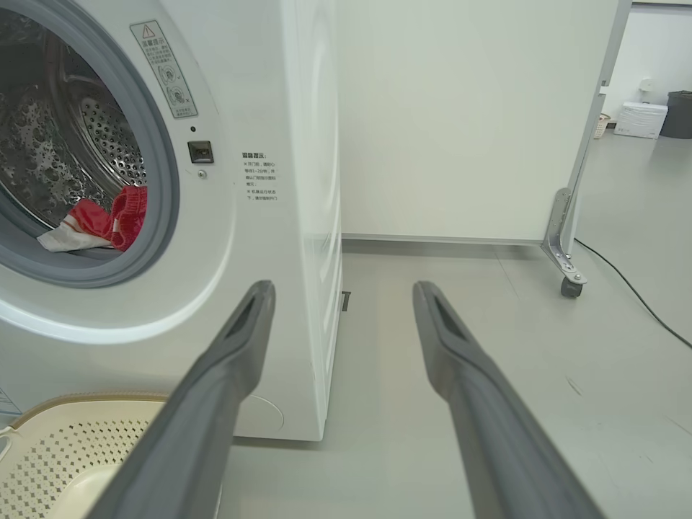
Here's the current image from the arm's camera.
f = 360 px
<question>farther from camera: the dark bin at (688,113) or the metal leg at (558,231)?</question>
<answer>The dark bin, I'd say.</answer>
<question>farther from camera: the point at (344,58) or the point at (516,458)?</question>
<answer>The point at (344,58), I'd say.</answer>
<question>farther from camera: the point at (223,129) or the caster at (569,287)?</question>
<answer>The caster at (569,287), I'd say.</answer>
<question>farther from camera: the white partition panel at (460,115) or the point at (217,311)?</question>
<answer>The white partition panel at (460,115), I'd say.</answer>
